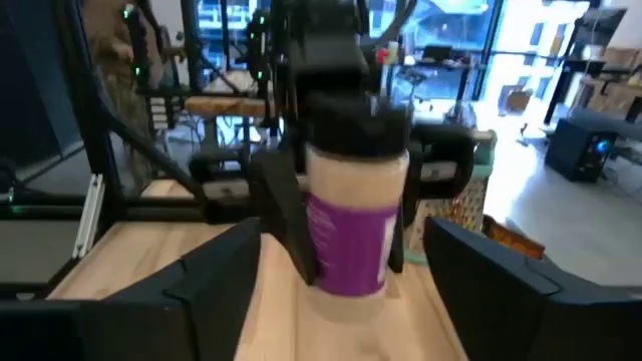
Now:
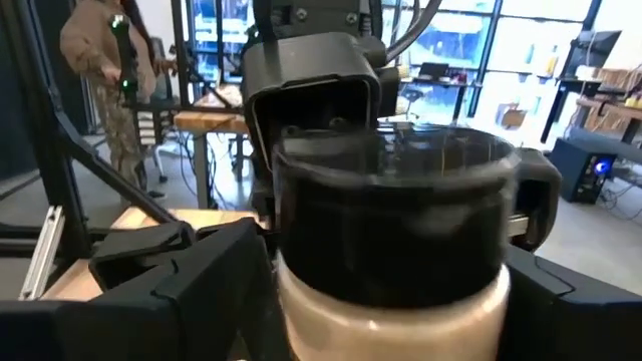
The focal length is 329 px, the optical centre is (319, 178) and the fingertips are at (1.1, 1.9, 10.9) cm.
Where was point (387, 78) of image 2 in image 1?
[373, 64]
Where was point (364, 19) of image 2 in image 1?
[357, 22]
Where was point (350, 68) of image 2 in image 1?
[351, 59]
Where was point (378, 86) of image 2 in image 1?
[367, 70]
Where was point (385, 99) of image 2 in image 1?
[371, 79]
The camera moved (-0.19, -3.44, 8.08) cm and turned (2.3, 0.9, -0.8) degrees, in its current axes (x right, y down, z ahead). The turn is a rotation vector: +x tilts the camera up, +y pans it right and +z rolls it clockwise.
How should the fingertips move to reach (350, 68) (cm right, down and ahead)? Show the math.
Same point in image 1: (351, 59)
Lens distortion: small
With the camera's turn undone = (351, 59) rotated by (-2.3, -0.9, 0.8) degrees = (347, 74)
Parallax in y = 74 - 68 = 6 px, too small to triangulate
Estimated depth: about 12.0 cm
Right of the camera = (x - centre x) * depth / focal length = (350 - 319) * 12.0 / 329 = 1.1 cm
Down from the camera = (y - centre y) * depth / focal length = (68 - 178) * 12.0 / 329 = -4.0 cm
Offset = (right, down, depth) - fingertips = (1.1, -4.0, 12.0) - (1.1, 1.9, 10.9) = (0.0, -5.9, 1.1) cm
Between the fingers? no
